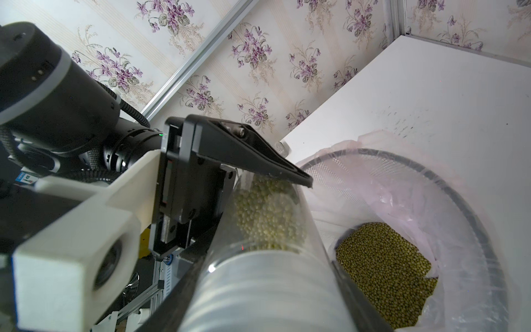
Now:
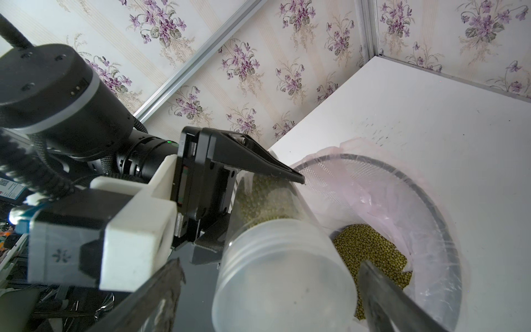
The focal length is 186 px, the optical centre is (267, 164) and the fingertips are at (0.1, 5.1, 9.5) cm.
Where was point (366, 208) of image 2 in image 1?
[386, 208]
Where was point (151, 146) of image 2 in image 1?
[140, 139]
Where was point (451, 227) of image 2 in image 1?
[495, 242]
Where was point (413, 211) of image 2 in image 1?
[445, 218]
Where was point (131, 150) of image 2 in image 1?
[119, 144]
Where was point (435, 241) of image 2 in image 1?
[473, 257]
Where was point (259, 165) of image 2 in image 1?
[256, 163]
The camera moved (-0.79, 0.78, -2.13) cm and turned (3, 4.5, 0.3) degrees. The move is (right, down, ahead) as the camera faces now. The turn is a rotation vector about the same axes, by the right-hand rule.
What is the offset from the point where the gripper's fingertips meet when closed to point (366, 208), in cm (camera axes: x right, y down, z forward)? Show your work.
Match in image 1: (386, 208)
Lens distortion: small
Without the rotation = (386, 208) rotated by (-3, -4.5, -0.3) degrees = (368, 216)
Disparity in y = 216 - 208 = 8 px, too small to triangulate
Depth by eye ≈ 30.3 cm
Right of the camera ≈ 16.1 cm
Down from the camera ≈ 6.6 cm
From the fingertips = (right, down, depth) - fingertips = (16.1, 6.6, 30.3) - (0.1, 5.1, 9.5) = (16.0, 1.5, 20.8) cm
Would the fingertips close on that exact spot? no
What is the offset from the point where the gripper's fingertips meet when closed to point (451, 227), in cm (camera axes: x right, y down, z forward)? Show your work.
Match in image 1: (495, 242)
Lens distortion: small
Without the rotation = (495, 242) rotated by (-3, -4.5, -0.3) degrees = (466, 245)
Disparity in y = 245 - 227 = 18 px
Pixels from centre = 245 - 164 = 81 px
Depth = (focal length * move down - pixels from centre * move ahead) / disparity = (186 * 0.78 - 81 * (-2.13)) / 18 = (145.08 - (-172.53)) / 18 = 317.61 / 18 = 17.6 cm
Right of the camera ≈ 17.4 cm
Down from the camera ≈ 5.5 cm
From the fingertips = (right, down, depth) - fingertips = (17.4, 5.5, 17.6) - (0.1, 5.1, 9.5) = (17.3, 0.4, 8.1) cm
Would the fingertips close on that exact spot? no
